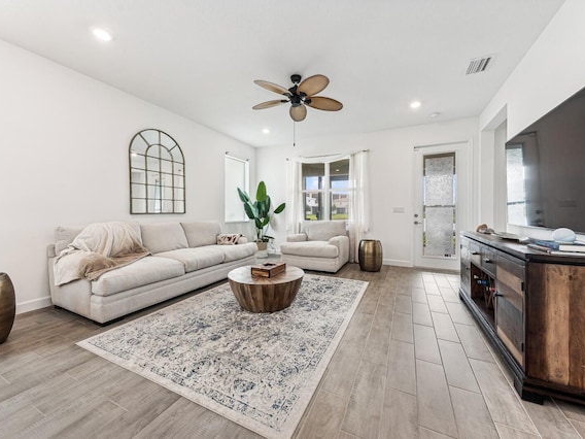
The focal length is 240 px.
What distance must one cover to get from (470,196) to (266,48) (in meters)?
4.02

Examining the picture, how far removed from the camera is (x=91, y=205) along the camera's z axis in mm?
3129

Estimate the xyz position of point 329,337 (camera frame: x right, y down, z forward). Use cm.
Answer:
(31, 99, 201)

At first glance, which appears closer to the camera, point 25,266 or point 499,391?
point 499,391

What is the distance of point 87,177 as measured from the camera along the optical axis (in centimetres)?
309

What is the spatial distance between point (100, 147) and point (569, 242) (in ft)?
15.3

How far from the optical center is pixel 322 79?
7.57 ft

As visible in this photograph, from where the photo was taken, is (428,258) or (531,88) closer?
(531,88)

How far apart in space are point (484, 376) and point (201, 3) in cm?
337

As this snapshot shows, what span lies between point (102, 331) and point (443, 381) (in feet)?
8.99

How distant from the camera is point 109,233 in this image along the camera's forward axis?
9.55 ft

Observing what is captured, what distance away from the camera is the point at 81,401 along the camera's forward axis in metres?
1.38

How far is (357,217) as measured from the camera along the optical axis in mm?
4909

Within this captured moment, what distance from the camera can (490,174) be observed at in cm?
377

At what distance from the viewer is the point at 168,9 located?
6.50 ft

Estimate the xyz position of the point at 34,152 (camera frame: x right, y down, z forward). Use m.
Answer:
(-2.76, -0.73, 2.68)

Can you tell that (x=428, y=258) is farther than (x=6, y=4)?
Yes

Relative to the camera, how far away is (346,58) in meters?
2.53

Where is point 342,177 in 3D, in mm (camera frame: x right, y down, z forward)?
(1123, -932, 5265)

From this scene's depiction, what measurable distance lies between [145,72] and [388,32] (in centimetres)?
274

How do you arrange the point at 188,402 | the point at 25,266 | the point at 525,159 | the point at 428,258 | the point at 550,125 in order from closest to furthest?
the point at 188,402 → the point at 550,125 → the point at 525,159 → the point at 25,266 → the point at 428,258

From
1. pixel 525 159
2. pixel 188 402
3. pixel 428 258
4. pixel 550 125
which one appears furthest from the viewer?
pixel 428 258

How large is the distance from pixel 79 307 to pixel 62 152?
1807 mm
